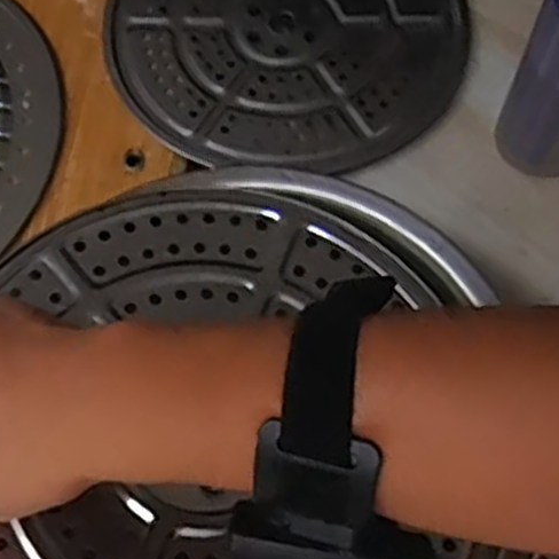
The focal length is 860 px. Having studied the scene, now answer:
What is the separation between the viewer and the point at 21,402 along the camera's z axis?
27.2 cm

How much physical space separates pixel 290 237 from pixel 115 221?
0.295 feet

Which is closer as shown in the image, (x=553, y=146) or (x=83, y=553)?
(x=83, y=553)

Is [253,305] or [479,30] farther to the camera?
[479,30]

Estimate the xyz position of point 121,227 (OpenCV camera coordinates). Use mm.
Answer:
(-80, -26, 433)

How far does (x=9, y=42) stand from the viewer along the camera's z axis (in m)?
0.608

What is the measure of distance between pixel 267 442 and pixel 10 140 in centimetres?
40.0

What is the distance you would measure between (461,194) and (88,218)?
261 millimetres

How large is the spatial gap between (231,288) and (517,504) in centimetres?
21.2

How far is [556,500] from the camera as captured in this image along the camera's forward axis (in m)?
0.237

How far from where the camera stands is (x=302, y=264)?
43.5cm

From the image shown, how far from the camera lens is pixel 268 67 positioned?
60.8 centimetres

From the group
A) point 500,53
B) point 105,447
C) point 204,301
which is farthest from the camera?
point 500,53

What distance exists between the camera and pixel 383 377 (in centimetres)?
24.6

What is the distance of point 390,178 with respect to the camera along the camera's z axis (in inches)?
23.08

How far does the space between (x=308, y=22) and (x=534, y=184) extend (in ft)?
0.638

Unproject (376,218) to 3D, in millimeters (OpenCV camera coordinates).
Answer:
(49, -31, 445)

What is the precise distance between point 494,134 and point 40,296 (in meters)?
0.334

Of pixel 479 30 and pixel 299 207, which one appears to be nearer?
pixel 299 207

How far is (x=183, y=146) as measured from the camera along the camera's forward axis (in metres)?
0.577

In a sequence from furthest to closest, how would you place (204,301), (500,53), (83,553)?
(500,53) → (204,301) → (83,553)

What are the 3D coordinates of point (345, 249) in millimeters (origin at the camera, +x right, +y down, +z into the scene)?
(33, -15, 442)

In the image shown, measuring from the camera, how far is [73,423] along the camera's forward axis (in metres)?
0.269
